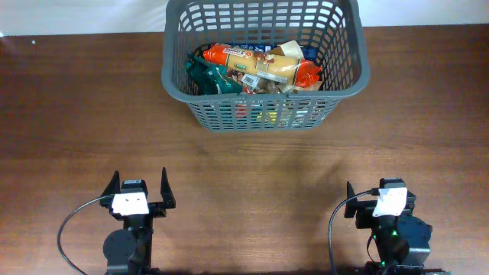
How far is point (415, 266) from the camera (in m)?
0.607
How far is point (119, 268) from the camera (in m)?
0.577
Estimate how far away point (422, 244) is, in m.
0.580
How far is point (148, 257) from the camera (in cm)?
66.7
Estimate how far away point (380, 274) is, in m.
0.631
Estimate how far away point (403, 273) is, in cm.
62.6
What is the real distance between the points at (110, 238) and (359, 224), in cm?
49.4
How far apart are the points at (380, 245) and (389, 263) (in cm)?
3.9
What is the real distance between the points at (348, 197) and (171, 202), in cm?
37.4
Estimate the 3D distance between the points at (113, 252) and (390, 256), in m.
0.496
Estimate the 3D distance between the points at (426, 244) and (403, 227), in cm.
4.3
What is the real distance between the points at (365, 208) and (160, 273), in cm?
44.3
